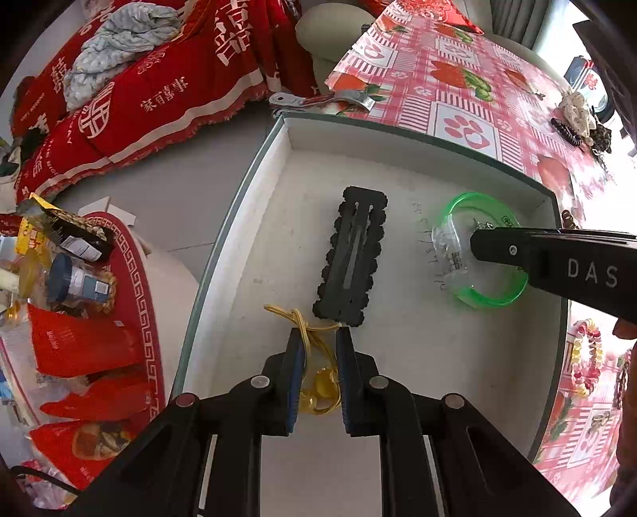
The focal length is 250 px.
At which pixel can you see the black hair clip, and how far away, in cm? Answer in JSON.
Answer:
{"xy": [352, 257], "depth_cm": 13.5}

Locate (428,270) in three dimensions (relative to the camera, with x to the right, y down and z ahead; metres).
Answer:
(0.063, -0.001, 0.136)

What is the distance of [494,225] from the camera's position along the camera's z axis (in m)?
0.138

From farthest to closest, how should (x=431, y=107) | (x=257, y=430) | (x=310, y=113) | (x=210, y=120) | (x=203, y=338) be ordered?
(x=210, y=120), (x=431, y=107), (x=310, y=113), (x=203, y=338), (x=257, y=430)

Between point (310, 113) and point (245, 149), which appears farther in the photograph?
point (245, 149)

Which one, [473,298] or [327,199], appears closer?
[473,298]

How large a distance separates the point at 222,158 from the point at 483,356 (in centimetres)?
99.7

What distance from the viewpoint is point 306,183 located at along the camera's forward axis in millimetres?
158

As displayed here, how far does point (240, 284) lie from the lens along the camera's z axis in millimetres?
143

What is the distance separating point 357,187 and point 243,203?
0.074m

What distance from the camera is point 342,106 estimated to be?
18.6cm

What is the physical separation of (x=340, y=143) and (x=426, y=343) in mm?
138

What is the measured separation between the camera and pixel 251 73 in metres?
0.592

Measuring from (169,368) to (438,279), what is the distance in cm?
43.1

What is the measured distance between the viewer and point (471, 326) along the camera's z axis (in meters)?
0.125

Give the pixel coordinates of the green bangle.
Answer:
(486,294)

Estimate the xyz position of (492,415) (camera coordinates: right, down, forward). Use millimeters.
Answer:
(110, 92, 109)

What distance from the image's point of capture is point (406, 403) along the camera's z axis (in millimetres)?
61

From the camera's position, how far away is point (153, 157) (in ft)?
2.892
